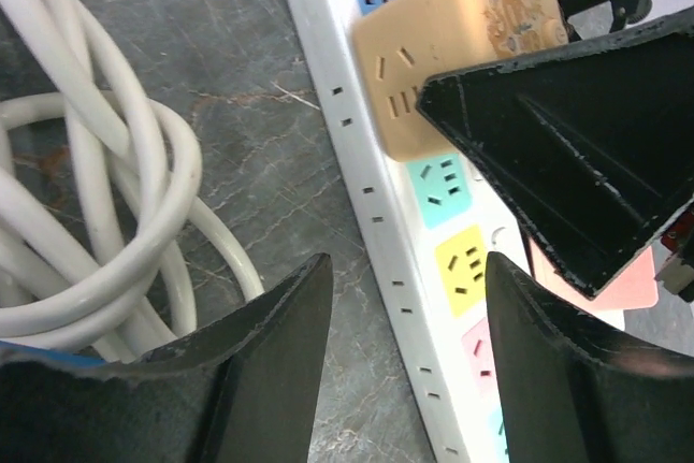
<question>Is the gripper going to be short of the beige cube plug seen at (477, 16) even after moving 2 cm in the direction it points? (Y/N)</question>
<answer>Y</answer>
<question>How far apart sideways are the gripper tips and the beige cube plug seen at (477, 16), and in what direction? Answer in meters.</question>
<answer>right: 0.022 m</answer>
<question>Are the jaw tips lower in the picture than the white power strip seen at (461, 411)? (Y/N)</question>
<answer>N</answer>
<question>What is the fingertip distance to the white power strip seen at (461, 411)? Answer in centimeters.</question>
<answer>9.2 cm</answer>
